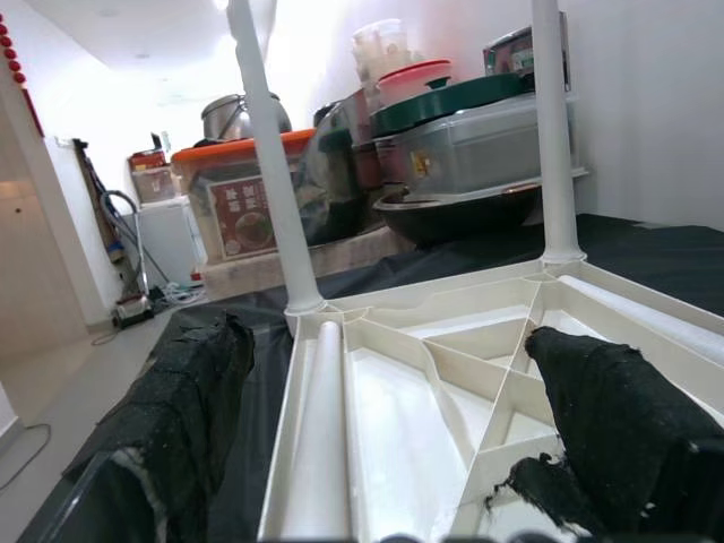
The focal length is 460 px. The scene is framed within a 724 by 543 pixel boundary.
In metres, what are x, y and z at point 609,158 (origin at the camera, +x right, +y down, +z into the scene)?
(0.440, -0.205, 0.832)

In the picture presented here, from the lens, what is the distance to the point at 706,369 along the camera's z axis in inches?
12.67

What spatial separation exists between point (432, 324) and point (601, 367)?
1.501 feet

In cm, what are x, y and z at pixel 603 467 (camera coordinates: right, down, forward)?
(4.0, 3.3, 7.8)

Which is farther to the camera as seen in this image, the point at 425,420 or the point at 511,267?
the point at 511,267

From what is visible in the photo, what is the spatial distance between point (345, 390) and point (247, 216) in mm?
822

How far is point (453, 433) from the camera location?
0.323 metres

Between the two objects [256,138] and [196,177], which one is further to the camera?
[196,177]

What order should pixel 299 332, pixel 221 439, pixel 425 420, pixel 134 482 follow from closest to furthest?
1. pixel 134 482
2. pixel 221 439
3. pixel 425 420
4. pixel 299 332

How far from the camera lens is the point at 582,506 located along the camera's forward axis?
0.083 metres

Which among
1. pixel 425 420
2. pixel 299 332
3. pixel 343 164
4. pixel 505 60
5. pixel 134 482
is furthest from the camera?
pixel 343 164

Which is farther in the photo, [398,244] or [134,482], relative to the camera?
[398,244]

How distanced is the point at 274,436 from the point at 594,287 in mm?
359

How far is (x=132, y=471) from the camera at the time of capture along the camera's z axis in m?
0.060

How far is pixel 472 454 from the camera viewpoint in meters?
0.287

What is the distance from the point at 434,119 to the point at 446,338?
57.9 centimetres

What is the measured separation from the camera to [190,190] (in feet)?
3.675

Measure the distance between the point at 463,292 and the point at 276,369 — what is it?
9.24 inches

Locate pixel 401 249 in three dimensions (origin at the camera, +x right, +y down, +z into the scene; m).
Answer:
(0.088, -0.057, 1.167)

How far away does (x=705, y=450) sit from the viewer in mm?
60

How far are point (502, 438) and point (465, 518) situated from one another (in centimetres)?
7.6

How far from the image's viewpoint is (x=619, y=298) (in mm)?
454

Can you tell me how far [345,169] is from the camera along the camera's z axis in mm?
1197
